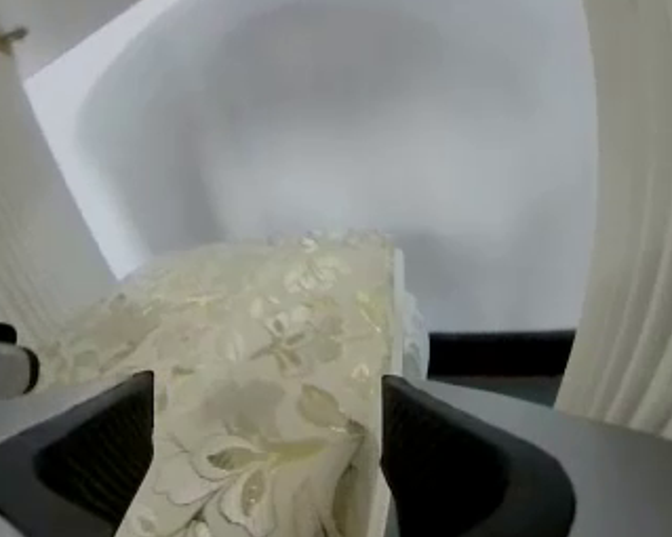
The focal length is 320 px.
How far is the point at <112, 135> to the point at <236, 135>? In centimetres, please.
Close to 28.3 cm.
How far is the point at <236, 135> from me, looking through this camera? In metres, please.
The point at <236, 135> sits about 0.451 m away.
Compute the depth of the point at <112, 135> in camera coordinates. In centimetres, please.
The depth is 48.4 cm.
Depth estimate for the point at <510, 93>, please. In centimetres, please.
Approximately 33.6 cm.
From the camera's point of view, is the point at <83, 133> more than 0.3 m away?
yes
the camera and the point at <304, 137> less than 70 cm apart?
yes
